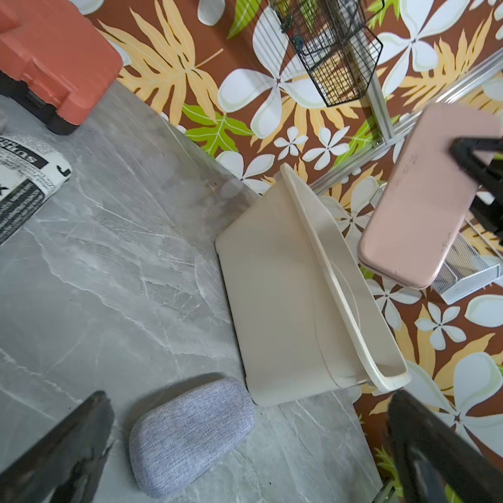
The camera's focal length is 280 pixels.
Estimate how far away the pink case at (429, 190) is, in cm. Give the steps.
Real span ≈ 16.6 cm
Endpoints: (389, 277), (469, 107)
Span in pixels = √((469 - 389)² + (277 - 107)²) = 188 px
Depth = focal length × real span / span in pixels = 280 × 16.6 / 188 = 24.7 cm
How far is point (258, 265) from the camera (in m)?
0.42
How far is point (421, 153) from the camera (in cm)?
26.3
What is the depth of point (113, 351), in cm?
26.4
